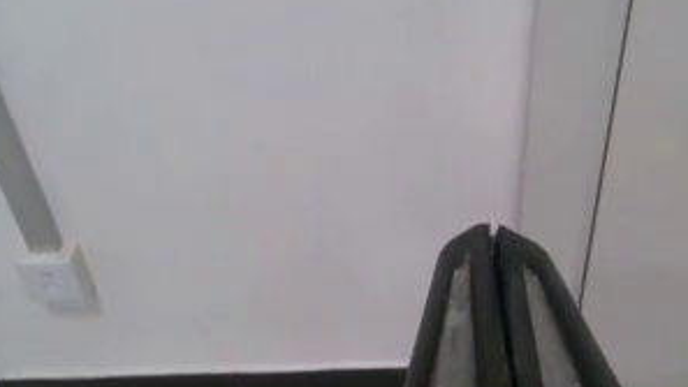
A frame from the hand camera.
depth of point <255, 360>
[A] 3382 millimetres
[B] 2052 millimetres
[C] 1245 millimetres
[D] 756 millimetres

C

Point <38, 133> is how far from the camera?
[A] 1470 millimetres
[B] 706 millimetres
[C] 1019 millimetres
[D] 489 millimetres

C

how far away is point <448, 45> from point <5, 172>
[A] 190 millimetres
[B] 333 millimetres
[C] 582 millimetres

C

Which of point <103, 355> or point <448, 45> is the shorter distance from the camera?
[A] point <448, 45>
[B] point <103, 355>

A

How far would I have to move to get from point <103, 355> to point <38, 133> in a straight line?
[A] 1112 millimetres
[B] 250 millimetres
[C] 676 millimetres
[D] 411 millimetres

D

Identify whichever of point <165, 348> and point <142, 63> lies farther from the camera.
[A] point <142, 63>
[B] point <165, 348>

B

